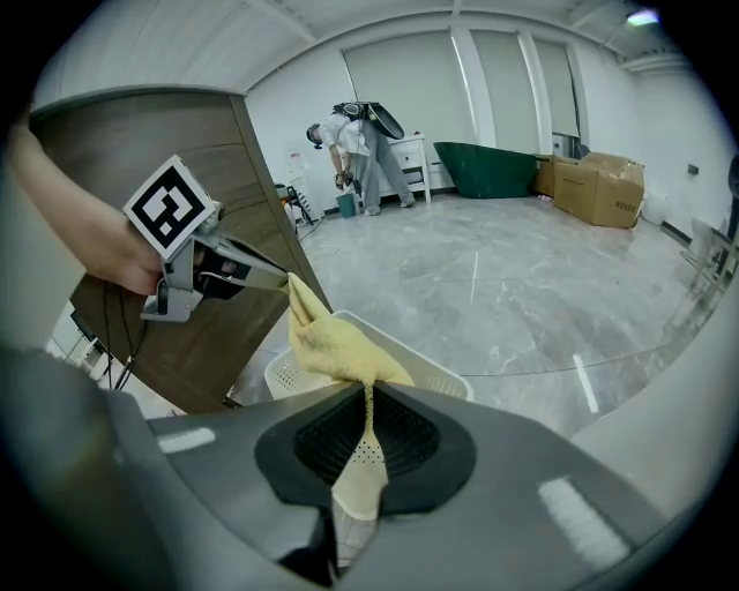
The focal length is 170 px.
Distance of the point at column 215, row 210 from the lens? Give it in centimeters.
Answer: 14.7 centimeters
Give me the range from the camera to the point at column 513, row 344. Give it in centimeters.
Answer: 39.6 centimeters
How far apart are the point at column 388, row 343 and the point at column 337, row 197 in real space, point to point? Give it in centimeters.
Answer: 241.3 centimeters
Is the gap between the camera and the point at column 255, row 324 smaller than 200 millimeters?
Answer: Nope
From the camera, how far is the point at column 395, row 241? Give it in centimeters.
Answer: 117.2 centimeters
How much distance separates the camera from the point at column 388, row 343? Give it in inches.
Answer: 14.4 inches
